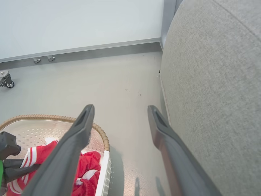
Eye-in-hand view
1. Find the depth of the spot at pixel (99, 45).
0.604 meters.
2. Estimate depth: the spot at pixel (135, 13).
0.512 meters.
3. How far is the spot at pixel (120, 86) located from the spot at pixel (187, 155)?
0.485 meters.
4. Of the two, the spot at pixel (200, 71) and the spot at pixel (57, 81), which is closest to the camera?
The spot at pixel (200, 71).
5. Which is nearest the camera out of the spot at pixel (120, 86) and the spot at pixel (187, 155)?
The spot at pixel (187, 155).
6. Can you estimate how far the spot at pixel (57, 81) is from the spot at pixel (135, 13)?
0.445 meters.
